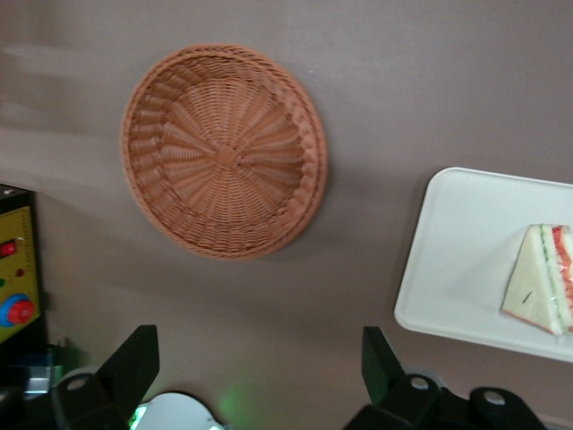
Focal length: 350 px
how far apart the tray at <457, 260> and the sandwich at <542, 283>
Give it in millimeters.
106 mm

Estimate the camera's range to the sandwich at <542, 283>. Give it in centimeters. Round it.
46 cm

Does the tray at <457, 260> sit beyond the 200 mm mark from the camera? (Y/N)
Y

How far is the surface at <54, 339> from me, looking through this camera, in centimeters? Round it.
71 cm

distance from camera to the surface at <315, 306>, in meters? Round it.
0.58 m

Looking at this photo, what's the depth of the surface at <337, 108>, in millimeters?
475 mm

